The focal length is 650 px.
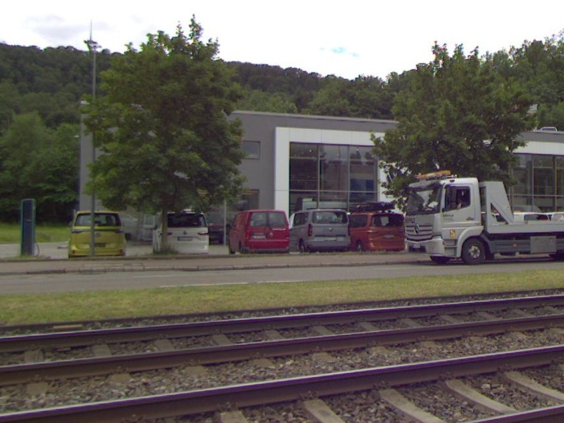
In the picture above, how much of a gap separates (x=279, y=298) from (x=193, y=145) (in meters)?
11.9

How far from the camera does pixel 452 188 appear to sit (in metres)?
20.2

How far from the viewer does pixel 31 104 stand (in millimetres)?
82101

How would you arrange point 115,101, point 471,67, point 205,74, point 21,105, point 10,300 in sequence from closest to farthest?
1. point 10,300
2. point 205,74
3. point 115,101
4. point 471,67
5. point 21,105

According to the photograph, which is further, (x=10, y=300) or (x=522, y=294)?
(x=522, y=294)

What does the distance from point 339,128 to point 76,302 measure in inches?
1186

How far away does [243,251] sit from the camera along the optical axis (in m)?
20.8

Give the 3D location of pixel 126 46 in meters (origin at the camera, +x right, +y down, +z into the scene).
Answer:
(-5.16, -5.37, 22.93)

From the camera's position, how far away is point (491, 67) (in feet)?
78.9

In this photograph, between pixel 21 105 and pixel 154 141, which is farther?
pixel 21 105

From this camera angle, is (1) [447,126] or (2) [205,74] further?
(1) [447,126]

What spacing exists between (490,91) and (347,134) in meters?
14.7

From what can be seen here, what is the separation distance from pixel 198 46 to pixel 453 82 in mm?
9543

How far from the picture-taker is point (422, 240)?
19.5m

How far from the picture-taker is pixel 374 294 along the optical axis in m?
9.71

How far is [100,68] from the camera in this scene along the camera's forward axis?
2173cm

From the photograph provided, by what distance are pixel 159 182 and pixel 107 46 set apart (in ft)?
15.1

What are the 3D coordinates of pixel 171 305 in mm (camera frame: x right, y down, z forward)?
(-1382, 1157, 8733)

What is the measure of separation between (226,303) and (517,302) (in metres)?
4.28

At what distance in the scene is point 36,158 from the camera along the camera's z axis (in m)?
79.3

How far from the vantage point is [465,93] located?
2441cm

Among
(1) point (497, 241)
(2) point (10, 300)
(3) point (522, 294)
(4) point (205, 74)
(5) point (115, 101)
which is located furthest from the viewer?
(5) point (115, 101)

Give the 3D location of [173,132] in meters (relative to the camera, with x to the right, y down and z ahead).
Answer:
(-3.32, -2.40, 21.06)
